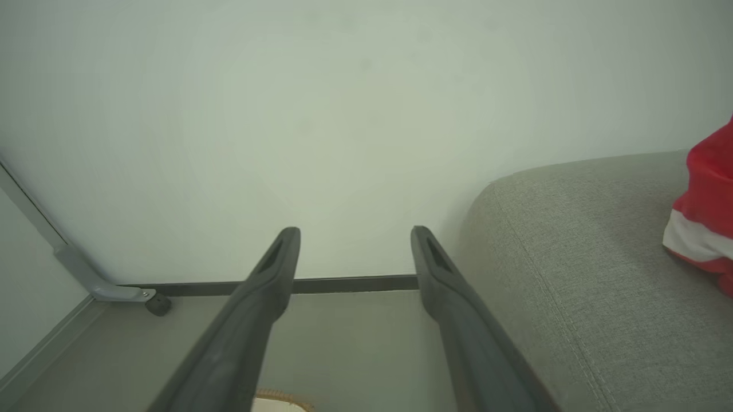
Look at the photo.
Input: Which is more close to camera, the spot at (424,324) or the spot at (646,169)?
Output: the spot at (646,169)
Input: From this vantage point, how far off is the spot at (660,30)? (Unit: centimetres) Round it. Say it as you would aloud.
Output: thirty-two centimetres
Input: dist the spot at (660,30) to the spot at (646,169)? (Unit: centimetres) Round it. Say it as you would aloud.
Output: eighteen centimetres
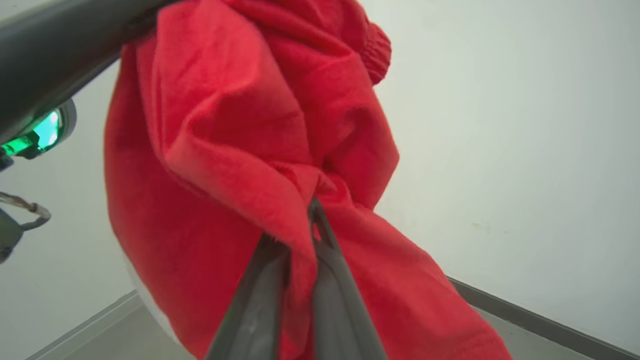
Input: Which is more close to camera, the spot at (619,37) or the spot at (468,164)?
Output: the spot at (619,37)
Input: From this vantage point, how far off is the spot at (533,347)? (Unit: centimetres) Round it. Say it as you would aloud.
Output: fifty centimetres
Input: dist the spot at (533,347) to the spot at (440,162)? (Unit: centimetres) Round it. Say it as you would aloud.
Output: thirty-nine centimetres
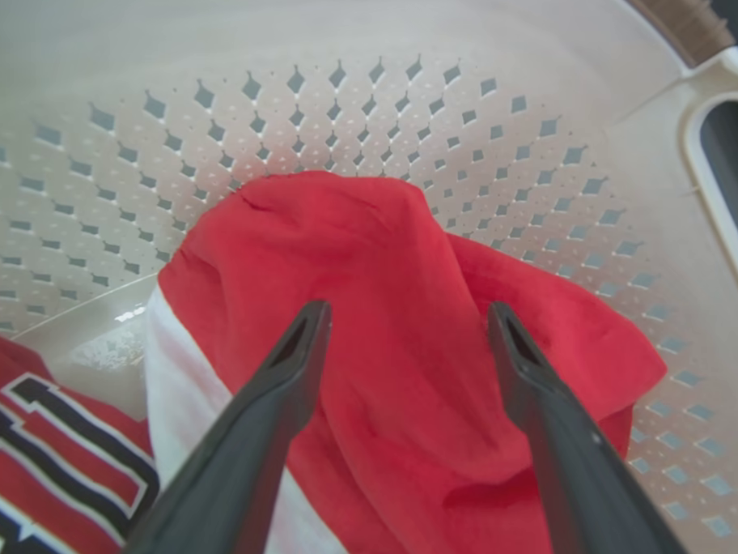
Input: Which is more close to camera, the spot at (539,231) or the spot at (428,418)?
Output: the spot at (428,418)
Input: From this vantage point, how far off is the spot at (74,459)? (Unit: centimetres) Round it. Say it as you would aloud.
Output: twelve centimetres
Input: dist the spot at (552,250) to the spot at (74,459)? (Unit: centimetres) Round it. Say it as you would aloud.
Output: seventeen centimetres
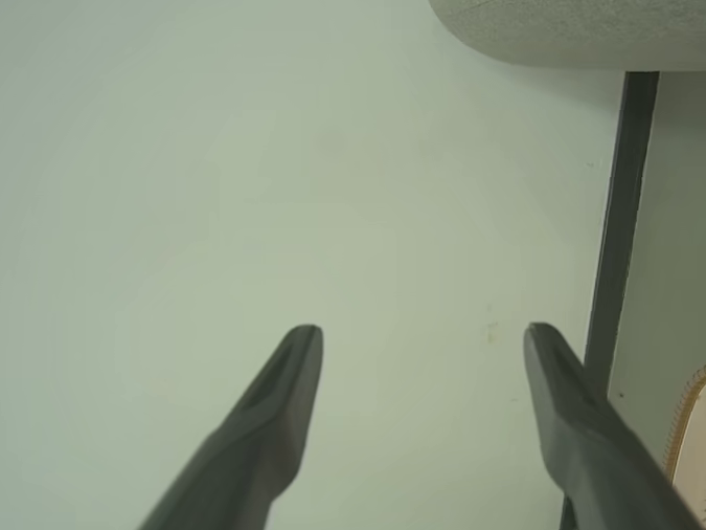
Input: From this vantage point, how far off is the spot at (275,389)? (Unit: centimetres) Round it. Say it as you would aloud.
Output: nine centimetres
Input: dist the spot at (615,294) to the spot at (361,348)? (Unit: centimetres) Round it. Say it as you would aloud.
Output: thirty-six centimetres
